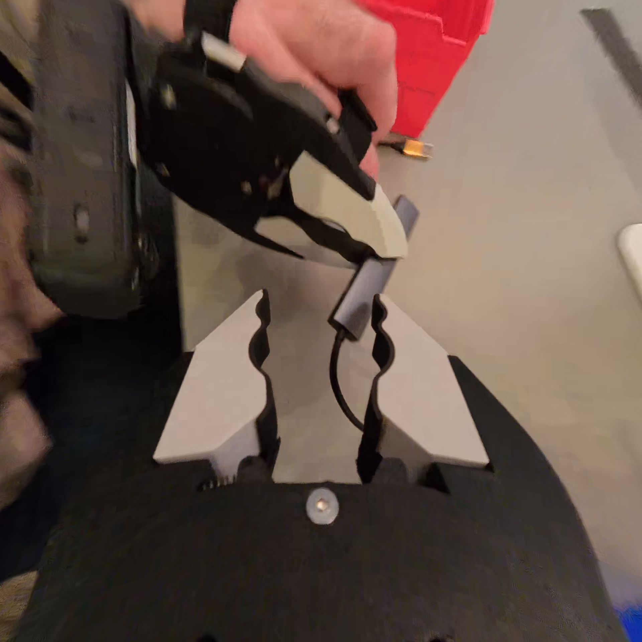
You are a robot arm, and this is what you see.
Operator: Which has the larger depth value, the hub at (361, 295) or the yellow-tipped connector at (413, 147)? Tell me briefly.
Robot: Probably the yellow-tipped connector.
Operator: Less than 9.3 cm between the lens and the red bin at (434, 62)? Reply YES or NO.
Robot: NO.
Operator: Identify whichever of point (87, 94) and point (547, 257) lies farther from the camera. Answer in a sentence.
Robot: Point (547, 257) lies farther out.
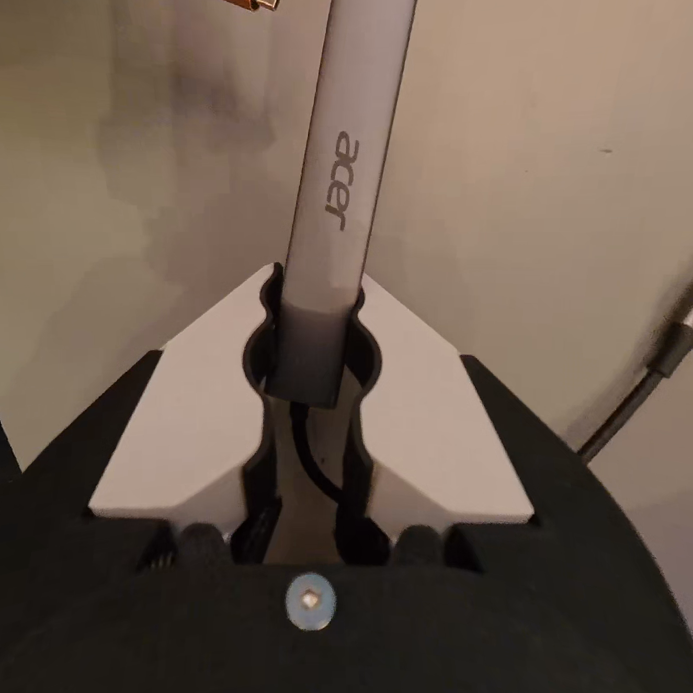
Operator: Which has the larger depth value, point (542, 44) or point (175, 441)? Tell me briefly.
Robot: Probably point (542, 44).
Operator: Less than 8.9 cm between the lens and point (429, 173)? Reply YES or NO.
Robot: NO.
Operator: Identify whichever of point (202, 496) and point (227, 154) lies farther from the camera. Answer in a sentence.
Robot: Point (227, 154) lies farther out.
